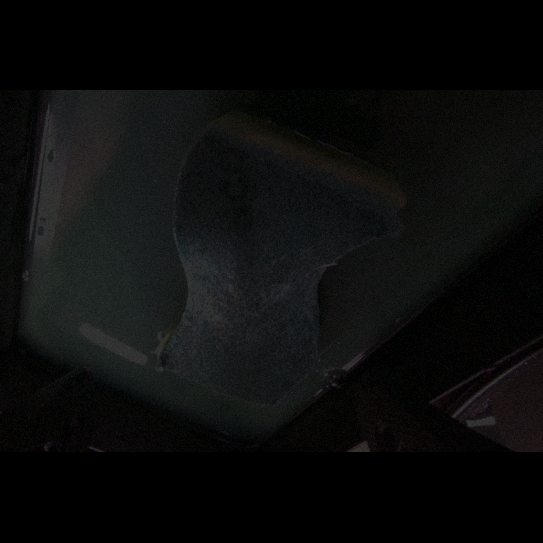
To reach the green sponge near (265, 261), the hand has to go right.
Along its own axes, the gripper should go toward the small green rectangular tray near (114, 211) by 4.7 cm left and 3.4 cm up.
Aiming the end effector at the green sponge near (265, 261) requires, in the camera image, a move up.
